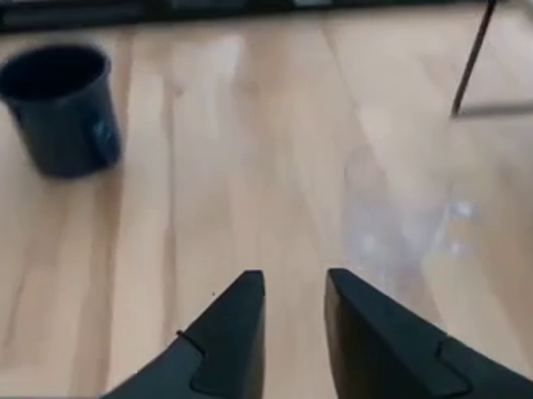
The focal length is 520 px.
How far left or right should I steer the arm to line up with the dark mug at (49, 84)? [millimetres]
190 mm to the left, approximately.
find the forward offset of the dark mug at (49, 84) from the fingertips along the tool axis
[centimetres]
Roughly 39 cm.
